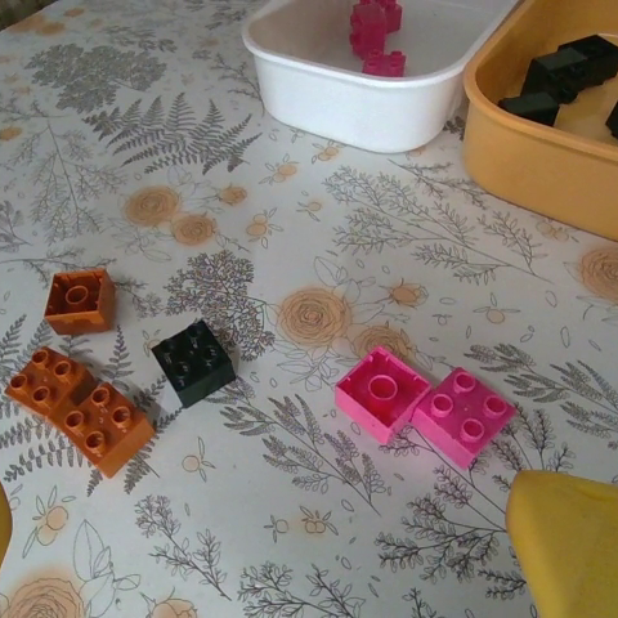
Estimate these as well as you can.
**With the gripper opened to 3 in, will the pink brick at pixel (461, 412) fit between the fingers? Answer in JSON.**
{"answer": true}

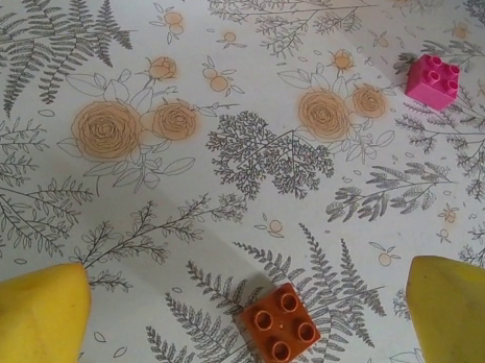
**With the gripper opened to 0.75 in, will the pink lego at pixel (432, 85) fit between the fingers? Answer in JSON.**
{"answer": false}

